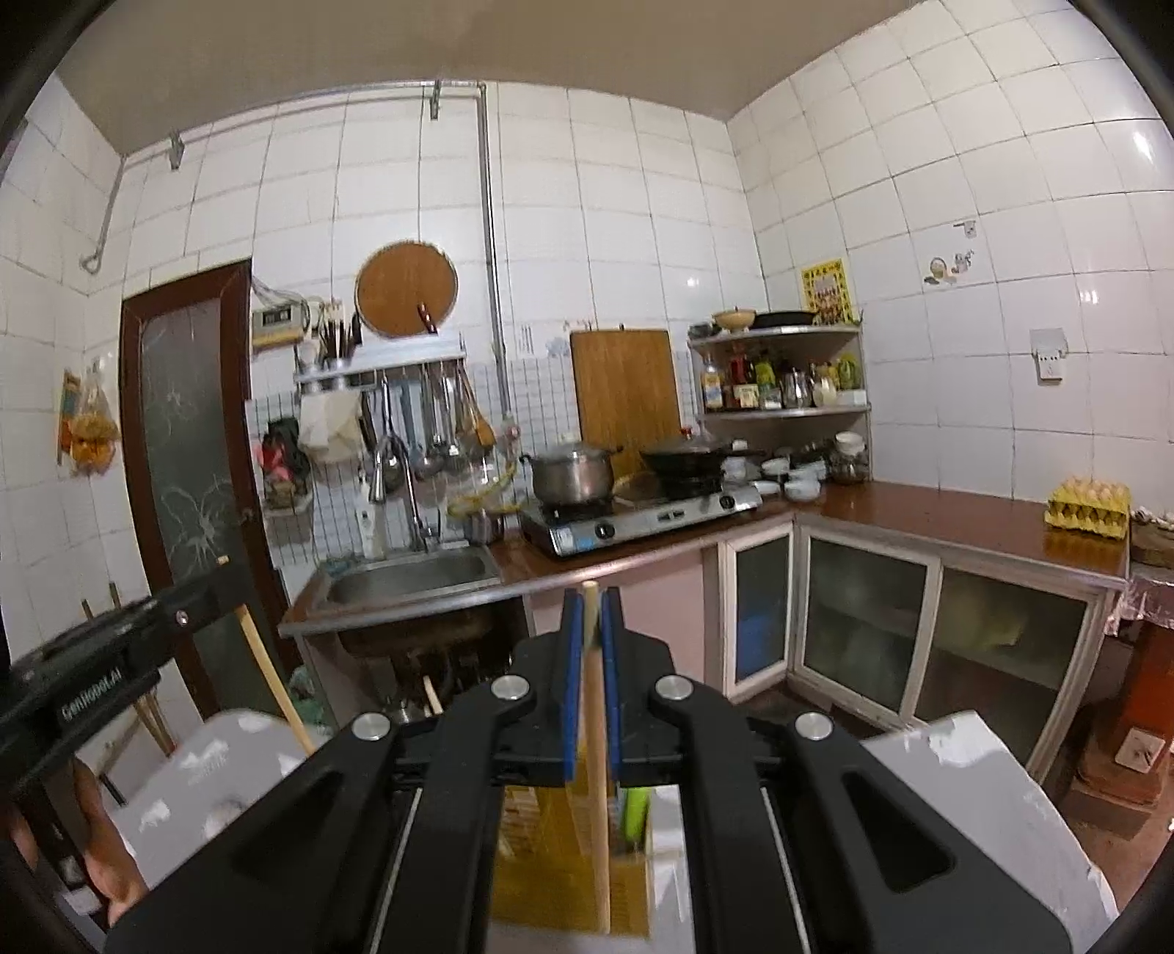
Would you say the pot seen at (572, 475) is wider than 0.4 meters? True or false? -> false
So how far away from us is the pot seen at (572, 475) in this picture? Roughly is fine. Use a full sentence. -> The distance from the camera to the pot seen at (572, 475) is 1.3 meters.
